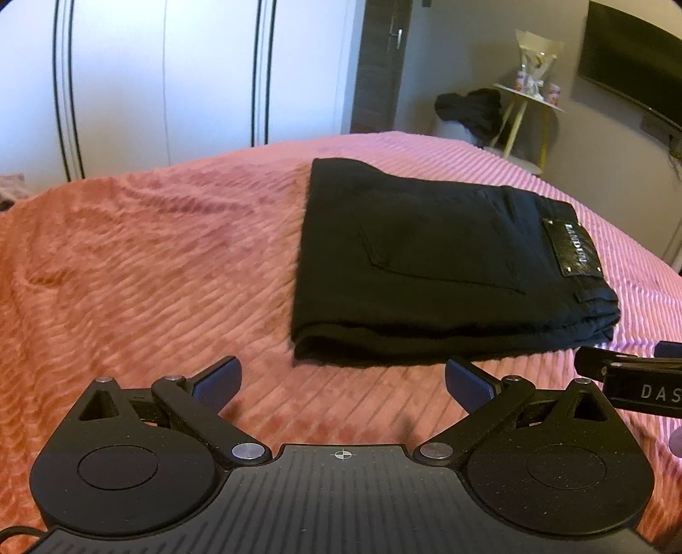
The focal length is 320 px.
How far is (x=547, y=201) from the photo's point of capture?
1.116ft

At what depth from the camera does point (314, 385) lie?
198 millimetres

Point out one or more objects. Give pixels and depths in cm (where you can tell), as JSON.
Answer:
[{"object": "wall TV", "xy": [631, 68]}, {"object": "black pants", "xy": [426, 264], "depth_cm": 25.3}, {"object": "pink ribbed bedspread", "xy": [149, 264], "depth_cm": 26.6}]

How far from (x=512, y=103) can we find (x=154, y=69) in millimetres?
1746

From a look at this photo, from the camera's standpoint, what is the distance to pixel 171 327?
0.723 feet

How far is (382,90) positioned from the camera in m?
2.311

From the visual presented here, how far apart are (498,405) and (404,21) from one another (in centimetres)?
285.7

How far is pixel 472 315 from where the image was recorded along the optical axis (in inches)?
8.72

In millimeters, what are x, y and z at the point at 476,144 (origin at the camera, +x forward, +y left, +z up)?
(1673, -816, 872)

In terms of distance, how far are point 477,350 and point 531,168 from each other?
1793mm

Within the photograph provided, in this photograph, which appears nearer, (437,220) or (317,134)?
(437,220)

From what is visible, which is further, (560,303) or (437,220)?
(437,220)

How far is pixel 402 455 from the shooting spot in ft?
0.203

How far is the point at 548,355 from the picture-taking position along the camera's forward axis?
23.1 centimetres

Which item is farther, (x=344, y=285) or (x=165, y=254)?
(x=165, y=254)

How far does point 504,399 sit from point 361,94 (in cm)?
294.3

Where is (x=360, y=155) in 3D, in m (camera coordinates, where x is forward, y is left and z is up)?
(0.529, -0.034, 0.234)

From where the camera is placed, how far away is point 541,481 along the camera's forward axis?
4.6cm
